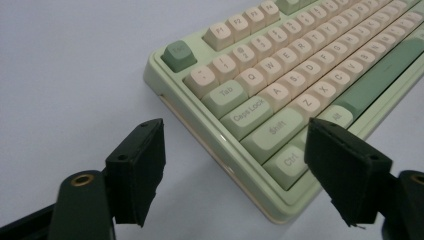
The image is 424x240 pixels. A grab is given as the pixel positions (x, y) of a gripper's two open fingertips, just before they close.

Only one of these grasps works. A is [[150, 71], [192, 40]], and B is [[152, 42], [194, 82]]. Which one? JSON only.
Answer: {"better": "A", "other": "blocked"}

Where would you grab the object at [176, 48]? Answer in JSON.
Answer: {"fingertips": [[156, 71], [199, 46]]}

